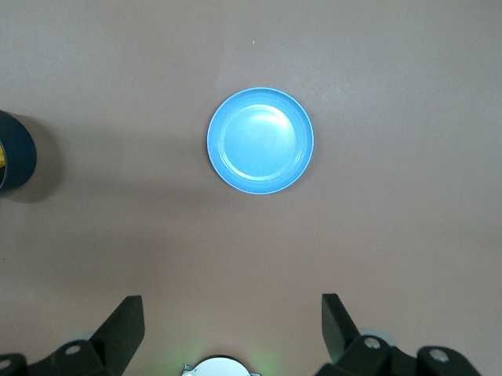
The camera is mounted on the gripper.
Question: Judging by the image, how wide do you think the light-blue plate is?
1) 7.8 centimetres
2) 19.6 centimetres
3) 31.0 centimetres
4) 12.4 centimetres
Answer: 2)

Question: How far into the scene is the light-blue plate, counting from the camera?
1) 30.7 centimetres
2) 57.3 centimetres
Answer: 2)

